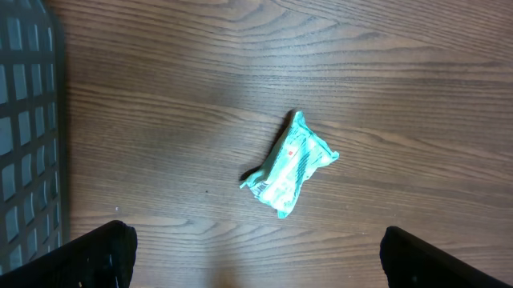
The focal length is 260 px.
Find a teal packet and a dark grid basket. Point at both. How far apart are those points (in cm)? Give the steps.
Teal packet: pixel (301, 153), depth ≈ 31.2 cm
Dark grid basket: pixel (34, 224), depth ≈ 23.5 cm
Gap across the image ≈ 26.4 cm
Depth gap = 31.2 − 23.5 = 7.7 cm
Distance = √(gap across the image² + depth gap²) = √(26.4² + 7.7²) = 27.5 cm
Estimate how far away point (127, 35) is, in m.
0.281
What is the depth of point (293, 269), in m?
0.405
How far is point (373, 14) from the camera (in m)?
0.308
